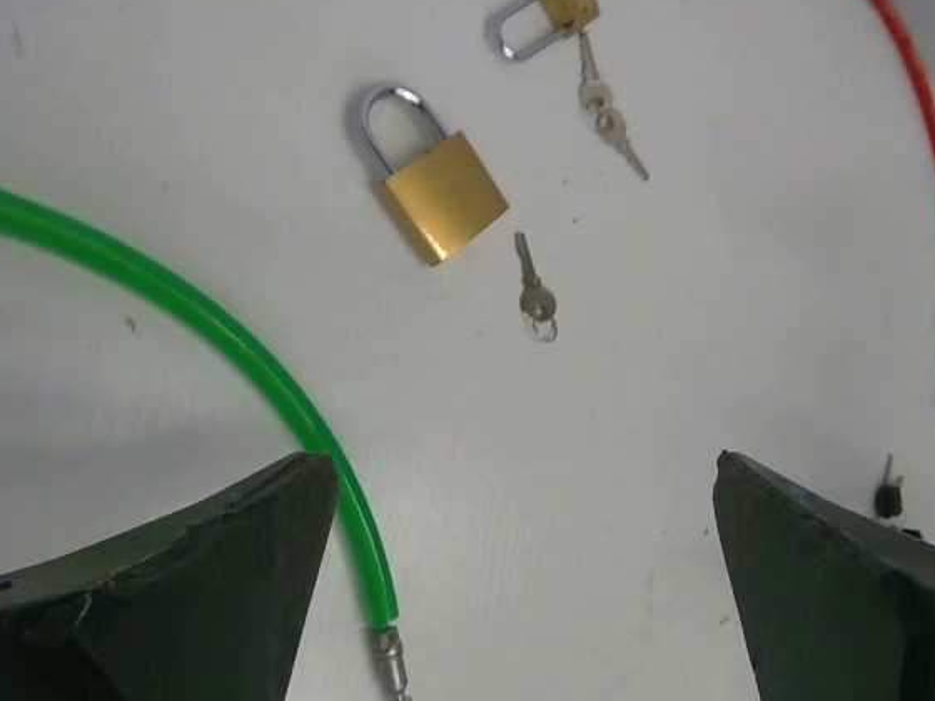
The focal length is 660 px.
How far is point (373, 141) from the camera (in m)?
0.259
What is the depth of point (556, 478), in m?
0.313
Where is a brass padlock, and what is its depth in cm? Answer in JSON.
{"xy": [443, 197], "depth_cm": 26.7}
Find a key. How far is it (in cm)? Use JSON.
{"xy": [610, 122], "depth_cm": 35.2}
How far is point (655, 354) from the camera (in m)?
0.361
